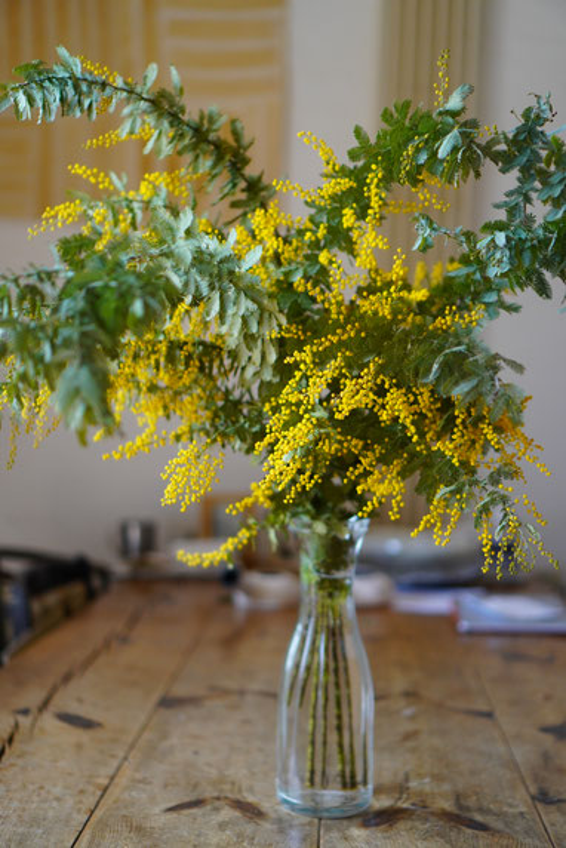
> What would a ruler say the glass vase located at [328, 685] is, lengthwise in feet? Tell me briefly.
I'd say 0.8 ft.
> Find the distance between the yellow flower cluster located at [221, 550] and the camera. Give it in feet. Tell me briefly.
It's roughly 4.1 ft from the lens.
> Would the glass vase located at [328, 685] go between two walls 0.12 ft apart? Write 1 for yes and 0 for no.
0
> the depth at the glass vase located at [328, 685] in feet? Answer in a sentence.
The camera is 4.0 ft from the glass vase located at [328, 685].
